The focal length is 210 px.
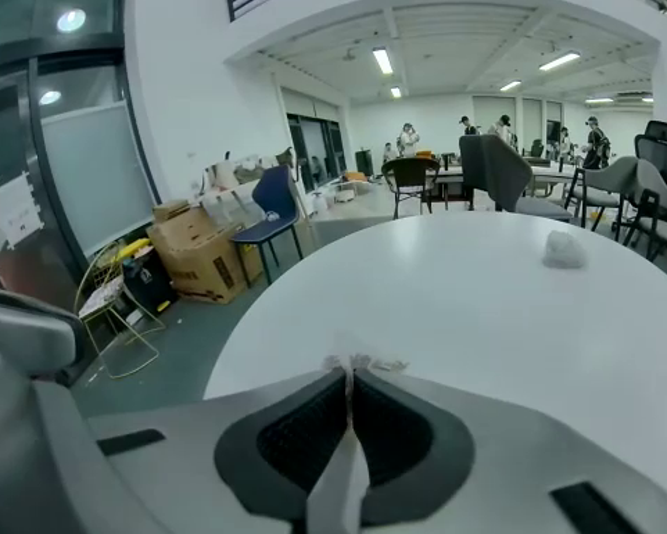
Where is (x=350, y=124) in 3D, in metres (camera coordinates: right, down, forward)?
(0.438, -4.308, 5.556)

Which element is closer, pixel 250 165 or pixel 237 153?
pixel 250 165

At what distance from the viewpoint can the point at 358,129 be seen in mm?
5563

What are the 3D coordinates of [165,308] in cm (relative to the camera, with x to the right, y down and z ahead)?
(-155.1, 38.9, 166.6)

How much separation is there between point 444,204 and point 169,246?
110.00 inches

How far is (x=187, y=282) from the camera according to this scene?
5.128 feet

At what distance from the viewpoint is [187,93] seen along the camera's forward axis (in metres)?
1.61

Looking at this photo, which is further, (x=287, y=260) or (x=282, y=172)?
(x=287, y=260)

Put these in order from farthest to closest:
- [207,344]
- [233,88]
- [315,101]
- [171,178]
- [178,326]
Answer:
1. [315,101]
2. [233,88]
3. [171,178]
4. [178,326]
5. [207,344]

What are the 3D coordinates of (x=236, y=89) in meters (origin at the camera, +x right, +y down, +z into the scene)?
(-1.358, -2.360, 2.187)

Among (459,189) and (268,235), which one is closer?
(268,235)

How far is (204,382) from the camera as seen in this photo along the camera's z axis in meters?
0.94

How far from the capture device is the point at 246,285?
1681 mm

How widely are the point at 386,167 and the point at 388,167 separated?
0.03m

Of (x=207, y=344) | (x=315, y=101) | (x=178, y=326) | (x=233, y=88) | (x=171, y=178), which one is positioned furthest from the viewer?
(x=315, y=101)

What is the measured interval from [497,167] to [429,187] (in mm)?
892

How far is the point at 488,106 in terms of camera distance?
4.00 meters

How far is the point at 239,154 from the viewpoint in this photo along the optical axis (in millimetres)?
2442

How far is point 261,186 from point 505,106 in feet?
22.69

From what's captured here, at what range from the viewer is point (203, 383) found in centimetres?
93.7

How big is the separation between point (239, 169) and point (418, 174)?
1626 mm

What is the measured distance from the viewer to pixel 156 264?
1.56m

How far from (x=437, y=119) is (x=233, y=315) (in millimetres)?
6627
